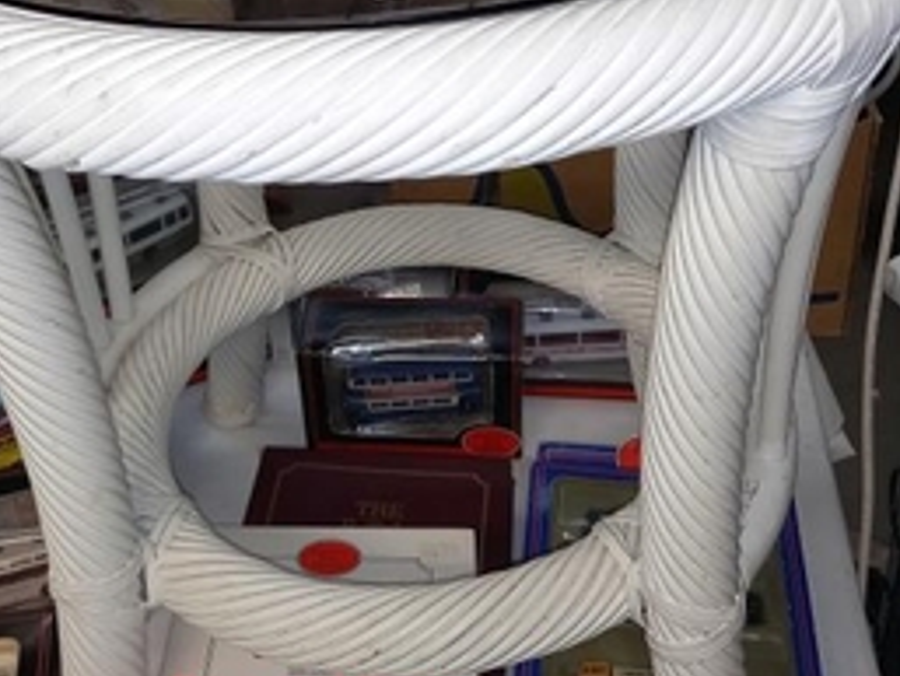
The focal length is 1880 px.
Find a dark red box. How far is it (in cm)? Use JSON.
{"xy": [397, 506], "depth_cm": 103.5}
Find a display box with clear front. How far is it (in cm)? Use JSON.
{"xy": [621, 660], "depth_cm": 97.3}
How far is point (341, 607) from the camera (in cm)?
88.3
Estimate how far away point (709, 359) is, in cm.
79.6
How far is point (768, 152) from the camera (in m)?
0.754
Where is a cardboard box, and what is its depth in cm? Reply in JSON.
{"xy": [600, 211], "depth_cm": 145.3}
